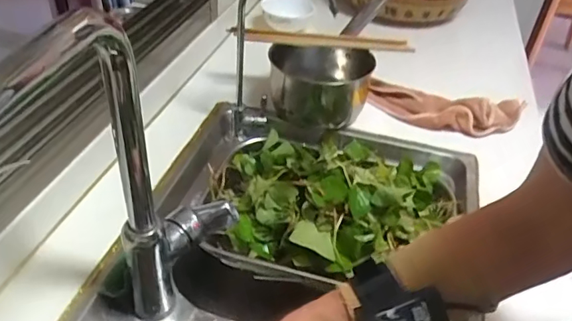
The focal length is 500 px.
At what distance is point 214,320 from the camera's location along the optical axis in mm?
535

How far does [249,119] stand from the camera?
76.4 cm

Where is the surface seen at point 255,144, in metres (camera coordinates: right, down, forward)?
(-0.048, -0.025, 0.770)

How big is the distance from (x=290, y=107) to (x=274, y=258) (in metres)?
0.245

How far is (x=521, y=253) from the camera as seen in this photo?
39.4 centimetres

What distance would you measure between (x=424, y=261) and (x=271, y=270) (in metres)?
0.228

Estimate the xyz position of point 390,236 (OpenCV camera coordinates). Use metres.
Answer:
(0.128, 0.093, 0.612)

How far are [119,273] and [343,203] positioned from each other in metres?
0.268

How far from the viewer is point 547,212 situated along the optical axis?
392 millimetres

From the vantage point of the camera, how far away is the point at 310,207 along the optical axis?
2.062ft

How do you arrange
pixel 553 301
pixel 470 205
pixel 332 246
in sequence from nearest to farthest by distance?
1. pixel 553 301
2. pixel 332 246
3. pixel 470 205

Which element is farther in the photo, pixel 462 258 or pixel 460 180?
pixel 460 180

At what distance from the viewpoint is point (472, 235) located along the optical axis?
418mm

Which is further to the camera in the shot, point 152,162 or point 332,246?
point 152,162

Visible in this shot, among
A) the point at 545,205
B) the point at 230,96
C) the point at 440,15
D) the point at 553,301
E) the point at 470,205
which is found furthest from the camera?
the point at 440,15

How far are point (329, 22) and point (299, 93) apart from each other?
0.401 meters

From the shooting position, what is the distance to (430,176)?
0.714m

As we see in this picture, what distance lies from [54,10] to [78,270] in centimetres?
177.1

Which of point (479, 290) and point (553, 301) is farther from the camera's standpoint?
point (553, 301)

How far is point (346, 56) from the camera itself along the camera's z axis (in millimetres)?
819

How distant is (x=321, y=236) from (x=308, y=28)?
1.912ft

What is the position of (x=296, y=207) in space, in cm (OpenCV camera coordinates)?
(1.4, 5.9, 63.1)

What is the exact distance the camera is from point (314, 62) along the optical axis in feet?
2.743
